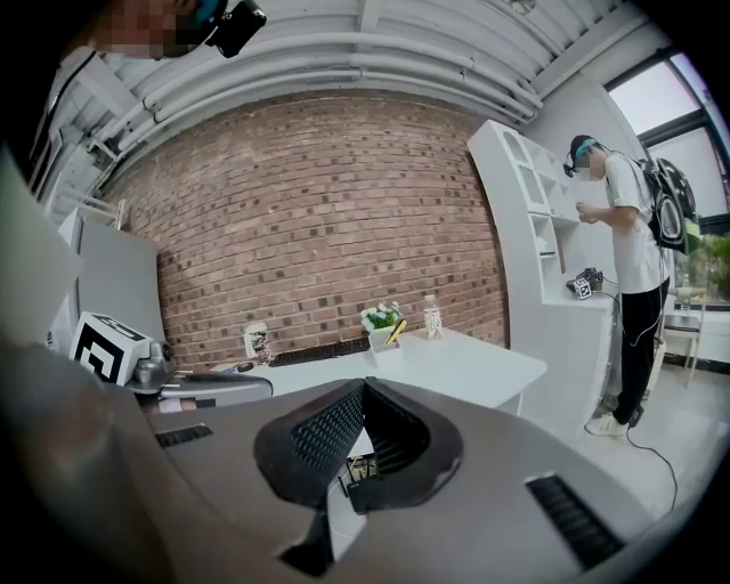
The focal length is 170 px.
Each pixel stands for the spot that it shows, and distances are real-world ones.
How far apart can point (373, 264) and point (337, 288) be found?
0.22m

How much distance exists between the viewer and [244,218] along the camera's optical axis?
749 millimetres

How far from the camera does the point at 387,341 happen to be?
1.886 feet

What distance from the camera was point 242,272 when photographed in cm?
75.6

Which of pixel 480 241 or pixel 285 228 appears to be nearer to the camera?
pixel 285 228

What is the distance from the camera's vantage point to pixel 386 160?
0.86 metres

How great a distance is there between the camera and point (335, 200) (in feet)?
2.69

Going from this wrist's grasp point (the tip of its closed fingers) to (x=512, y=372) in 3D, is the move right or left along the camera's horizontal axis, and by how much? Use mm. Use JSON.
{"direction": "right", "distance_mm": 361}

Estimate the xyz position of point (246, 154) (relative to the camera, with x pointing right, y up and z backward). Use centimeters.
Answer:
(-70.6, 83.7, -73.0)

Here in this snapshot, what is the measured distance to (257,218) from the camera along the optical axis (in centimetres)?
76.0

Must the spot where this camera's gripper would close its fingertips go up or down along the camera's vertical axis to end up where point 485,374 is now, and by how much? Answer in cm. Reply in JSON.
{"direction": "down", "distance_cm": 14.2}

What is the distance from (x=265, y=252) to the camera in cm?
77.3

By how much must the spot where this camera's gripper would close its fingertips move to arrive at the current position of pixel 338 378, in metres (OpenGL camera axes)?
(-0.080, -0.204, -0.397)

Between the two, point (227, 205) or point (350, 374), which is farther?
point (227, 205)

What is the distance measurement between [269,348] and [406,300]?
0.70 metres

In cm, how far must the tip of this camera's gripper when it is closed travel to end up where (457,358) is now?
48.3

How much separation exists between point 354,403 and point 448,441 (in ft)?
0.19

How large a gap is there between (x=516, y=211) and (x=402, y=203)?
66.7 centimetres

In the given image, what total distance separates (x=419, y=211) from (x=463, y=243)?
0.33 m

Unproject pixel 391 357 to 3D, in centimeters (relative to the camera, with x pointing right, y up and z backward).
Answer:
(7.8, -18.8, -50.4)

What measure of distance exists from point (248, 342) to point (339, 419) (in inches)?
29.73

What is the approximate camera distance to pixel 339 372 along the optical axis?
54.2cm

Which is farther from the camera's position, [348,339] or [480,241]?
[480,241]

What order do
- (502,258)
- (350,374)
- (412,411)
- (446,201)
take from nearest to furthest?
(412,411)
(350,374)
(446,201)
(502,258)

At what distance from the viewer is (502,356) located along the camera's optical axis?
402 mm

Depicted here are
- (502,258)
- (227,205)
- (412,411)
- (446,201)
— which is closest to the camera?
(412,411)

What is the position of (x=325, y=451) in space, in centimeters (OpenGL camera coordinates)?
(-1.9, -7.2, -6.3)
